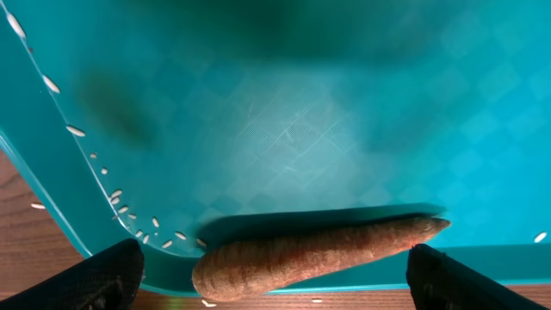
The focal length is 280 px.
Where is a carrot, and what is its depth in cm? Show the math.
Position in the image: (251, 267)
Endpoints: (193, 281), (441, 219)
Size in pixels = sqrt((441 - 193)^2 + (281 - 219)^2) = 256 px
Actual size: about 12.3 cm
Depth = focal length * actual size / size in pixels = 280 * 12.3 / 256 = 13.5 cm
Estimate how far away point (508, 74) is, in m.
0.10
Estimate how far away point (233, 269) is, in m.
0.13
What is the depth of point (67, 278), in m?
0.07
